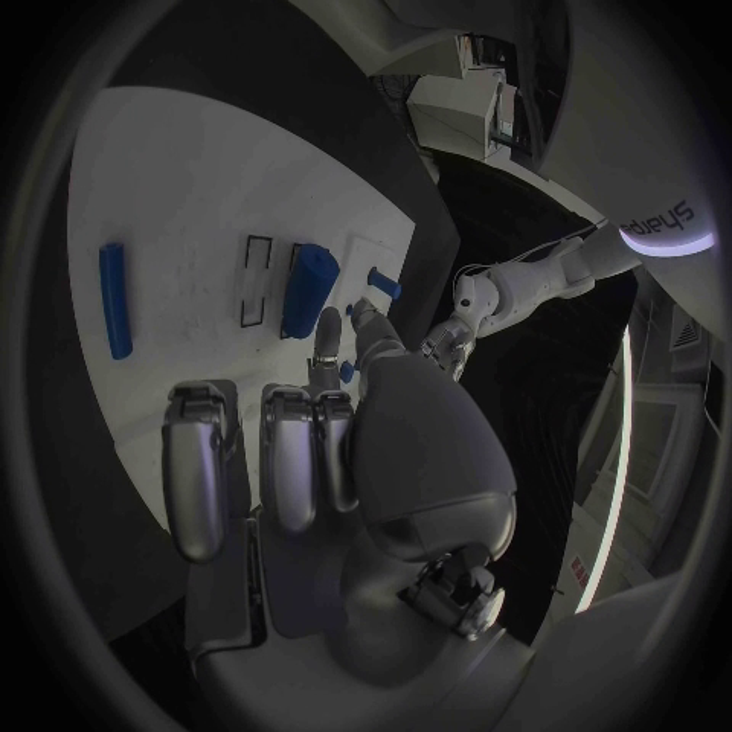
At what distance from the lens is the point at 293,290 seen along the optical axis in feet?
0.534

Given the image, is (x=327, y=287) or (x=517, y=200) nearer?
(x=327, y=287)

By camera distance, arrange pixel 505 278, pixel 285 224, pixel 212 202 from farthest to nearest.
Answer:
pixel 505 278, pixel 285 224, pixel 212 202

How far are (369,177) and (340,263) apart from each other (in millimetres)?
85

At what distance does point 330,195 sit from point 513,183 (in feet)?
4.781

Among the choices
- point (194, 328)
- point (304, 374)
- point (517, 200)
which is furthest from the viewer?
point (517, 200)

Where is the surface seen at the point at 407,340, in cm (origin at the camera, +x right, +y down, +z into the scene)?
(13.2, -5.4, 56.9)

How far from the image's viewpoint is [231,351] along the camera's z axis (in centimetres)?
15.4

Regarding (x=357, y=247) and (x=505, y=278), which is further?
(x=505, y=278)

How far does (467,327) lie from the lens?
0.383 metres

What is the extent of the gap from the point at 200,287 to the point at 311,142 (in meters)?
0.123

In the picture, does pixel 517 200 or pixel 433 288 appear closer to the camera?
pixel 433 288

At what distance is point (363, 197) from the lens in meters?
0.196

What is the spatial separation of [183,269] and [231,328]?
2.20 inches

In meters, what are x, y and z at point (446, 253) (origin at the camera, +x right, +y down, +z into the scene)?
(0.242, -0.254, 0.524)

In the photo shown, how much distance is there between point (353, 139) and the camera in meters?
0.149

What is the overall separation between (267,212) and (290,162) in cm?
3.6

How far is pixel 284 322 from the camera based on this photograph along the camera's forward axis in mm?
182

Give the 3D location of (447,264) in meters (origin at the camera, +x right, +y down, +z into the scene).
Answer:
(0.272, -0.253, 0.584)

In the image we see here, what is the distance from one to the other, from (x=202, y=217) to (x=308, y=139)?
94 mm

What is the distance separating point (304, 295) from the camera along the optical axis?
0.161m

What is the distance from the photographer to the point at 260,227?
12.8 centimetres

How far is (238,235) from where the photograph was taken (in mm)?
118
